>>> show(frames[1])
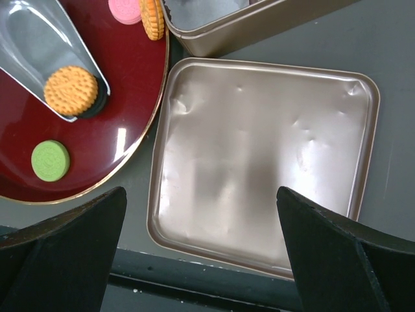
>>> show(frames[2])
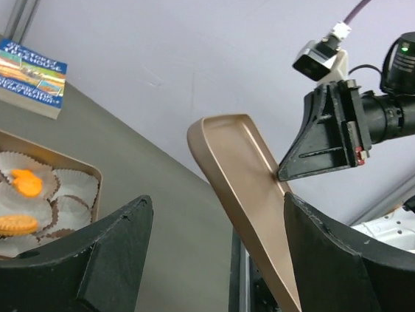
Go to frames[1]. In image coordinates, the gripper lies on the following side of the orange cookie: right.
